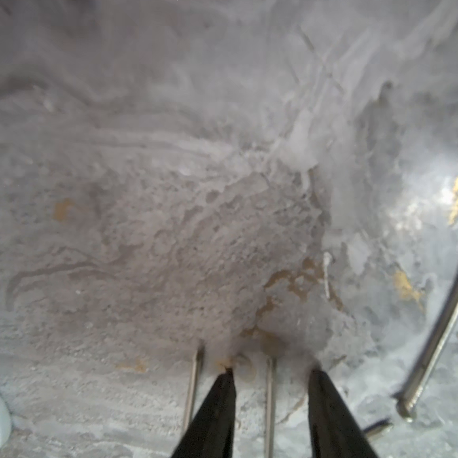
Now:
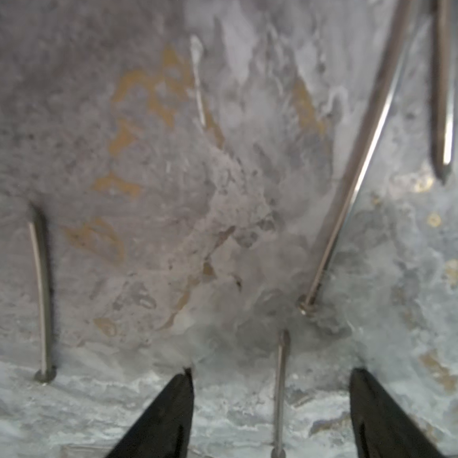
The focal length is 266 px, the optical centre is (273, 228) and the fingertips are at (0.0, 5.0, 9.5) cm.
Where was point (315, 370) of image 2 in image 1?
[408, 453]
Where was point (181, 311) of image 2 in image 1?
[296, 411]
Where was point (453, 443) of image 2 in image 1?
out of view
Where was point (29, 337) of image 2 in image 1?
[168, 431]
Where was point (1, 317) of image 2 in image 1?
[150, 417]
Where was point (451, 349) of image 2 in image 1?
out of view
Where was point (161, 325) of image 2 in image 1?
[278, 421]
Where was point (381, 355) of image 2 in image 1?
out of view
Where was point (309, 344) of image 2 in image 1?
[404, 433]
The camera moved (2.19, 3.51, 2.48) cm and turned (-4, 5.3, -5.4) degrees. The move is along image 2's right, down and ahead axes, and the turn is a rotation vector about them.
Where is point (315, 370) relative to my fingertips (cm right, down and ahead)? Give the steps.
Match in image 1: (408, 453)
Lens distortion: small, but non-square pixels can throw off triangulation
Depth by eye ≈ 9.1 cm
Right of the camera ≈ 1.4 cm
Down from the camera ≈ 4.6 cm
From the fingertips = (right, down, depth) − fingertips = (1.4, 4.6, 9.1) − (0.0, 5.0, 9.5) = (1.4, -0.4, -0.4) cm
Between the fingers? yes
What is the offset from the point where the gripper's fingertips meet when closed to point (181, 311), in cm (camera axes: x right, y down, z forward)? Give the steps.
Match in image 1: (296, 411)
Lens distortion: small
Corrected for the turn = (296, 411) rotated by (4, -5.3, 5.4) degrees = (255, 385)
Parallax in x = 255 − 181 = 74 px
Pixels from centre = 255 − 273 = -18 px
Depth = (focal length × move right − pixels from centre × move ahead) / parallax = (266 × 2.19 − (-18) × 2.48) / 74 = (582.54 − (-44.64)) / 74 = 627.18 / 74 = 8.5 cm
Right of the camera ≈ -2.9 cm
Down from the camera ≈ 2.5 cm
From the fingertips = (right, down, depth) − fingertips = (-2.9, 2.5, 8.5) − (0.0, 5.0, 9.5) = (-2.9, -2.5, -1.0) cm
Between the fingers? no
